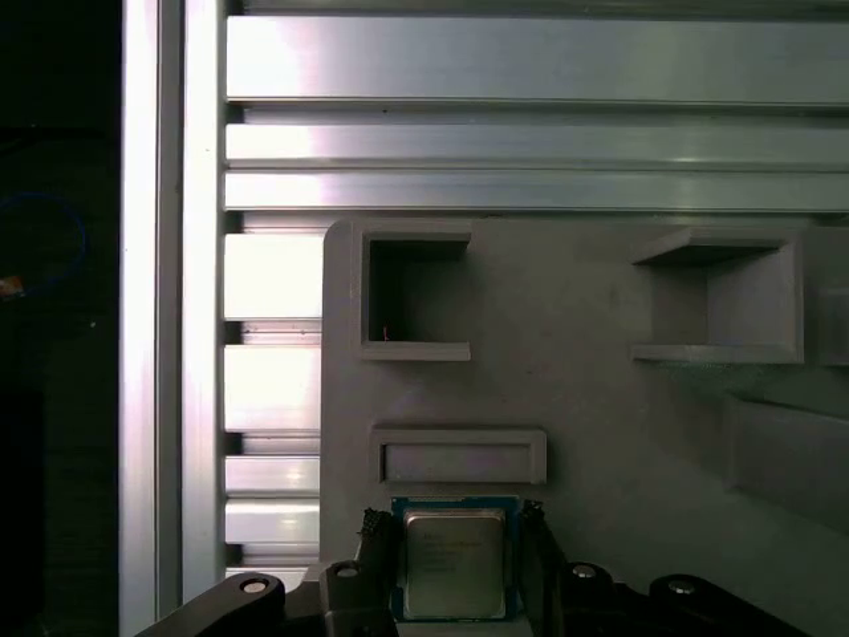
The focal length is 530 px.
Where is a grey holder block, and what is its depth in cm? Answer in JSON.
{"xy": [726, 284], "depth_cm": 17.3}
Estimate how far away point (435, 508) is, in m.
0.150
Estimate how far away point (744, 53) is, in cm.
19.4
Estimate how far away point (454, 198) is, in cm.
19.1
